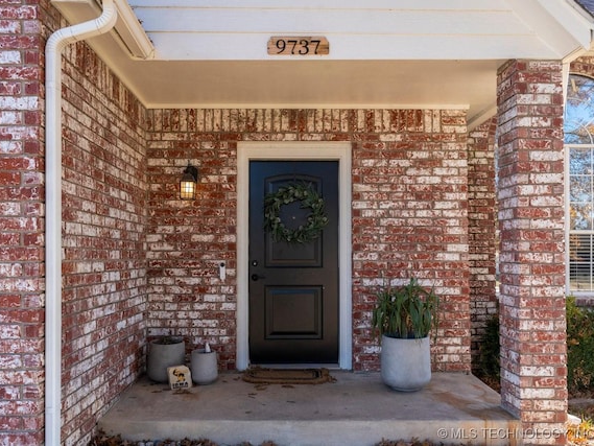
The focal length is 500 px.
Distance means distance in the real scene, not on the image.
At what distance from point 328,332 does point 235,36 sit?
2.67 metres

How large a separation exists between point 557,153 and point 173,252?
3.13 meters

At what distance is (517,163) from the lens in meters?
3.29

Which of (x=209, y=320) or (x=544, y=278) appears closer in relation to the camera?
(x=544, y=278)

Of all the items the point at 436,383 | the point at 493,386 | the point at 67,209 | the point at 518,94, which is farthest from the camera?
the point at 493,386

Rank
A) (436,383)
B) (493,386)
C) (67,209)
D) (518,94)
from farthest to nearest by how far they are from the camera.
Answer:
(493,386) → (436,383) → (518,94) → (67,209)

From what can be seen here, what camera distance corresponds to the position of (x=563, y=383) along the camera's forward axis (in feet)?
10.5

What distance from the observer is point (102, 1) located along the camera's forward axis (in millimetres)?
2538

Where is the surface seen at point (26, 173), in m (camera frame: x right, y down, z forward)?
(-1.35, -0.25, 2.50)

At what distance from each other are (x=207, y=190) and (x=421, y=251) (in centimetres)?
199

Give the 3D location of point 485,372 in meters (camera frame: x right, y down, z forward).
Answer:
(1.92, 1.52, 5.10)

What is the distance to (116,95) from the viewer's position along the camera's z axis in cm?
363

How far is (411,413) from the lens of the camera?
3.32m

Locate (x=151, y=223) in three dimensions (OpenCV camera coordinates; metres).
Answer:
(-1.30, 0.00, 4.45)

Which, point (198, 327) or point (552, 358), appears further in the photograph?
point (198, 327)

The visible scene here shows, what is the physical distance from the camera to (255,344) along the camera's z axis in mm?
4561

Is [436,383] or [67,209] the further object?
[436,383]

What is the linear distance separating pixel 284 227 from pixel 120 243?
4.75ft

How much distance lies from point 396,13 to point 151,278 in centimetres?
294

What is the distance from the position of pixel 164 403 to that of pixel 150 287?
1206mm

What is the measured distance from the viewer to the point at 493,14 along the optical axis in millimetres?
3284

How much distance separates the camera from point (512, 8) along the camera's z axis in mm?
3266

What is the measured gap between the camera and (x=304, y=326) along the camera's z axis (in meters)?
4.57
